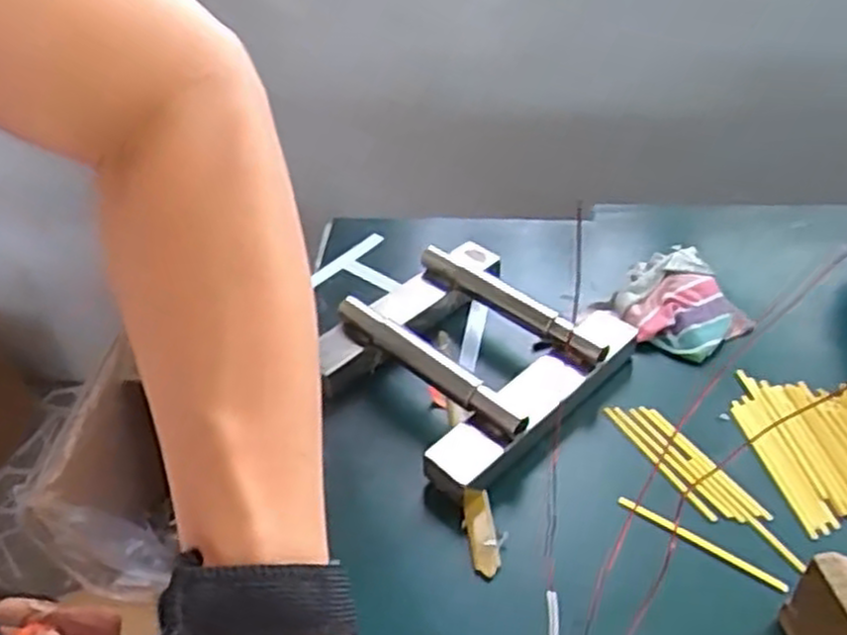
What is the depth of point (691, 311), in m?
0.62
